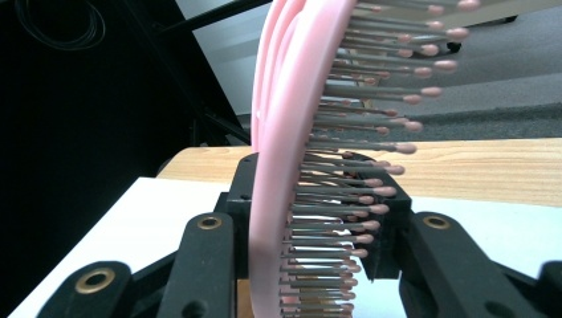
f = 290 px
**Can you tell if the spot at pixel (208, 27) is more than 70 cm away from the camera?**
yes

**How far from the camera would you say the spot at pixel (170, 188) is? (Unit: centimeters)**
42.1 cm

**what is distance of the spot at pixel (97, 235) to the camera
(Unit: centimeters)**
40.4 cm

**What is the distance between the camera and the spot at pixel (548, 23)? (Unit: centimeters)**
140.8 cm

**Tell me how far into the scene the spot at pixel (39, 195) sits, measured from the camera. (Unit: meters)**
1.016 m

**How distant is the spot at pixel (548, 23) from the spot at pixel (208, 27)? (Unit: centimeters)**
166.6 cm

